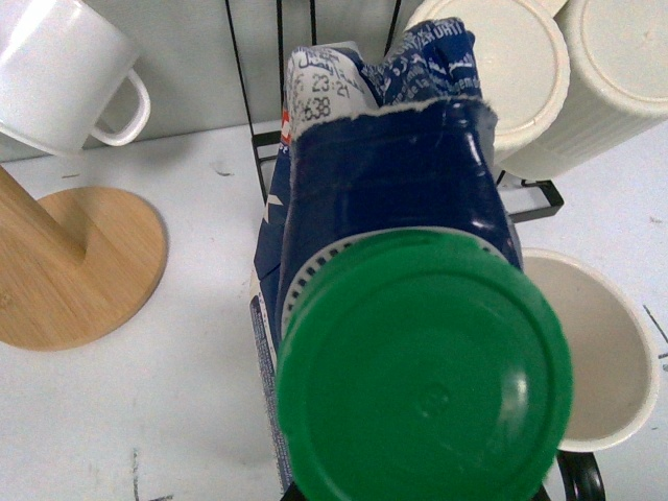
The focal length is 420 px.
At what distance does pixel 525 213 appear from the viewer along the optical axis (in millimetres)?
323

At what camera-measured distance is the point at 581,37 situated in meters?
0.182

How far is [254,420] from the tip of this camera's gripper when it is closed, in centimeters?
17.6

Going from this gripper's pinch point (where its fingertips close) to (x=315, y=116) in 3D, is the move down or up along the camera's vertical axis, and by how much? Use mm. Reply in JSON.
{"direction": "up", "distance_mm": 46}

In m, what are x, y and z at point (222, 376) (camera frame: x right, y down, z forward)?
(-0.070, 0.075, 0.261)

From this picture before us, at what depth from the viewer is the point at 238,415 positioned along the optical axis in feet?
0.820

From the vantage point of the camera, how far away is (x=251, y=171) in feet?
1.127

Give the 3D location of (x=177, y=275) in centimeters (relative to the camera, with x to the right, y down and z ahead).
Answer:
(-11.1, 1.3, 29.5)

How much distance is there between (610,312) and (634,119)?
92 mm

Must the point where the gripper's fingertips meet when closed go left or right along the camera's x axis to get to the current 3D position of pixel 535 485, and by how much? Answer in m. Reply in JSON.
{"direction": "right", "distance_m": 0.019}

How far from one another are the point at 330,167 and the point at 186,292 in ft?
0.805

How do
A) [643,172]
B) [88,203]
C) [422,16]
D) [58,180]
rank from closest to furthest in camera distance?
[422,16], [88,203], [58,180], [643,172]

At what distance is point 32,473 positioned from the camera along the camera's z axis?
0.231 m

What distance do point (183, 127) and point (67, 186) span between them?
10.3 cm

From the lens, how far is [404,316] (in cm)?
5.8

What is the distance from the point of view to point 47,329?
0.260m

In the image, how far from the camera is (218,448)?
24.1 centimetres

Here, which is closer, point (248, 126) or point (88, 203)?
point (88, 203)

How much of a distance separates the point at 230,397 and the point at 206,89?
221 millimetres

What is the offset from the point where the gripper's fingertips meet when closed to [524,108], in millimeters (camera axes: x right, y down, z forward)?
(70, -83, 70)

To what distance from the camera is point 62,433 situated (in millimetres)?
241

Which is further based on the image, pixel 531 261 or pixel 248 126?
pixel 248 126

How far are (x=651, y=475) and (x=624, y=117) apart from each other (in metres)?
0.205

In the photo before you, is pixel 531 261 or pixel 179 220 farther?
pixel 179 220

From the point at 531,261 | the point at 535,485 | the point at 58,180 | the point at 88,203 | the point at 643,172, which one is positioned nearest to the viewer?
the point at 535,485

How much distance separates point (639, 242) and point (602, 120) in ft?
0.590

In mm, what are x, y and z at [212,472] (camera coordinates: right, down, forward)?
(-69, 122, 234)
